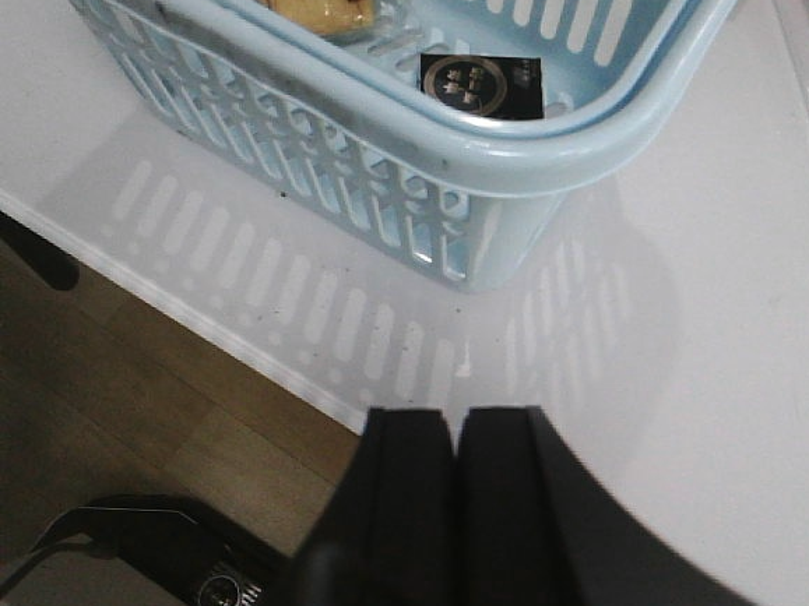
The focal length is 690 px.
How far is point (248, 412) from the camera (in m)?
1.128
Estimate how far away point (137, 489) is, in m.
1.081
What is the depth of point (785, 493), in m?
0.345
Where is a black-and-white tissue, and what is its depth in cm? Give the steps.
Position in the image: (482, 84)
Opposite edges: (420, 85), (541, 90)
Size in the image = sqrt((541 - 420)**2 + (90 - 85)**2) = 121 px
True size ~ 7.2 cm
Distance = focal length * true size / size in the image = 690 * 7.2 / 121 = 41.1 cm
